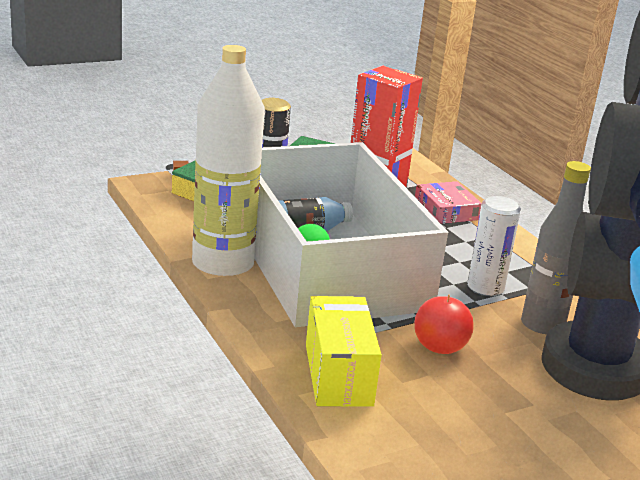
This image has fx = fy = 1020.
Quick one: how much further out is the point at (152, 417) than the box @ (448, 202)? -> I'd say 0.5 m.
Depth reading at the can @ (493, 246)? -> The camera is 1.4 m from the can @ (493, 246).
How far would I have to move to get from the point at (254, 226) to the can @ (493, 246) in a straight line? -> Best guess: 0.3 m.
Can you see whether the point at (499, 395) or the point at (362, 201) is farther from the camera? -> The point at (362, 201) sits farther back.
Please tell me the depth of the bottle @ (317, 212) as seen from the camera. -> That's 1.5 m.
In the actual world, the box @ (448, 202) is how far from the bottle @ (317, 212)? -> Roughly 0.2 m.
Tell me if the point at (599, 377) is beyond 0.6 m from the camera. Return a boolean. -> True
